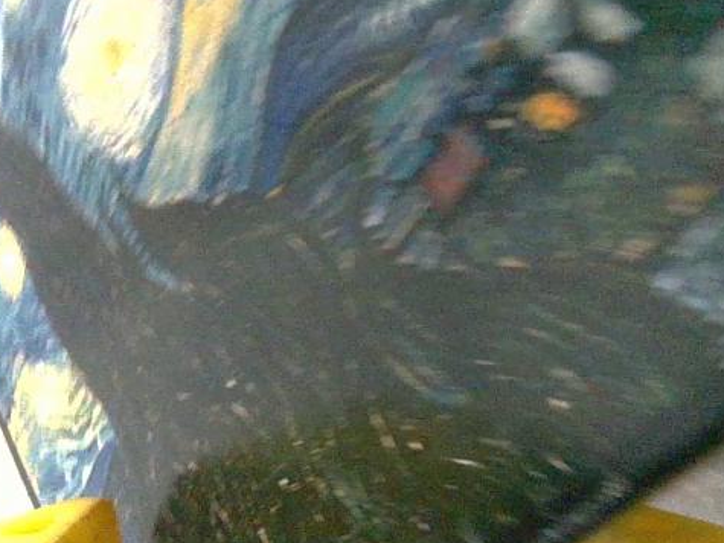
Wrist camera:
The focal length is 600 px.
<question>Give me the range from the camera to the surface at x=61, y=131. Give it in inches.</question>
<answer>4.0 inches.</answer>
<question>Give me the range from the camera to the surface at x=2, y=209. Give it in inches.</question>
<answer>4.7 inches.</answer>
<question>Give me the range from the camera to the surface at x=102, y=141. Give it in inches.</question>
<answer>3.7 inches.</answer>
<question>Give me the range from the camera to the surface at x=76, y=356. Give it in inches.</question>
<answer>4.2 inches.</answer>
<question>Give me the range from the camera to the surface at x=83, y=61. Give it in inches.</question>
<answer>3.8 inches.</answer>
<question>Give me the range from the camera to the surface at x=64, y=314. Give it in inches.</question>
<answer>4.2 inches.</answer>
